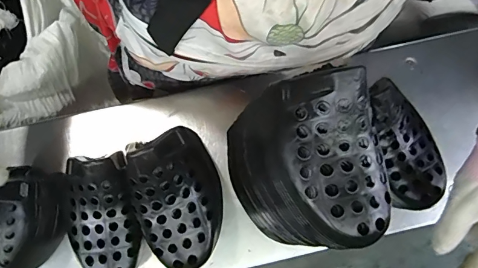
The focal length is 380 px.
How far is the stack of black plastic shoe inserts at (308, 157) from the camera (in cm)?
37.1
